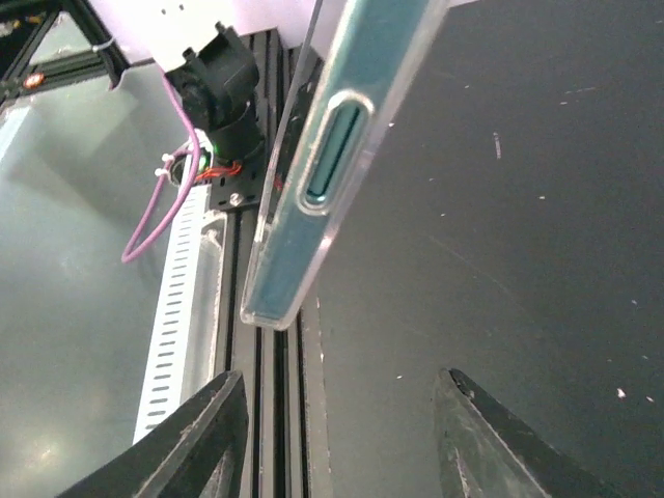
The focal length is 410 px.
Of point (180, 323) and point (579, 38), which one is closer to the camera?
point (180, 323)

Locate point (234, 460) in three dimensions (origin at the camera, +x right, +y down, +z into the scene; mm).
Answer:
(-20, 44, 85)

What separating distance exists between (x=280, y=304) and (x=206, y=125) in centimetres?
40.3

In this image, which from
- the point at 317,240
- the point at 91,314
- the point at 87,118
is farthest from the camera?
the point at 87,118

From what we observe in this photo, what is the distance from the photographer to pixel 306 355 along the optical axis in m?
0.364

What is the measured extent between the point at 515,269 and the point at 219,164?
36.0 cm

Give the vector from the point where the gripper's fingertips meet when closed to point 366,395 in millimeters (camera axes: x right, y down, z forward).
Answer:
(29, 86, 237)

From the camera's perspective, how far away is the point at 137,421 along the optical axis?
36.1cm

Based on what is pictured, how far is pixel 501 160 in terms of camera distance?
0.442 meters

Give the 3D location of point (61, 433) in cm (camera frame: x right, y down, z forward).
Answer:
(-24.5, 16.8, 37.0)

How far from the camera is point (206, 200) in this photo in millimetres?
498

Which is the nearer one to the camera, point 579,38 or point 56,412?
point 56,412

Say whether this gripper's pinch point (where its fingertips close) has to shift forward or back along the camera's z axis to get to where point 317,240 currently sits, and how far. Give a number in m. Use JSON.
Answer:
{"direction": "back", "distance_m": 0.028}

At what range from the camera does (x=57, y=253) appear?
50.5cm

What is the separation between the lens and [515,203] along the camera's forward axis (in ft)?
1.335

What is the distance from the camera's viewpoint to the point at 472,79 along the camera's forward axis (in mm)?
527

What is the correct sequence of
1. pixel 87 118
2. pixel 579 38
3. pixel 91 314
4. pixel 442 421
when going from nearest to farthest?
pixel 442 421 < pixel 91 314 < pixel 579 38 < pixel 87 118

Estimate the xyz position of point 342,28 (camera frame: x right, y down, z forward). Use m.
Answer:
(0.002, -0.026, 0.048)

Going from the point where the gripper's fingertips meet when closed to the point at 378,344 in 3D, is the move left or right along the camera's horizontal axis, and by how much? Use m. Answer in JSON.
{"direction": "right", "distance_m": 0.041}

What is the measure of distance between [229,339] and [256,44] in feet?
1.757

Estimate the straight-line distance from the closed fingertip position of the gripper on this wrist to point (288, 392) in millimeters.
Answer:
272

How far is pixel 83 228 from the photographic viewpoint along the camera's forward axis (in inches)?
20.45

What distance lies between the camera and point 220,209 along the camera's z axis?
18.77 inches

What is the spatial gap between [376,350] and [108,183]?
44.4 cm

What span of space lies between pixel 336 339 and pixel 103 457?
22.7 centimetres

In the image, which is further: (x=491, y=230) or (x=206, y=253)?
(x=206, y=253)

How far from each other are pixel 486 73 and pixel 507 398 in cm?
41.7
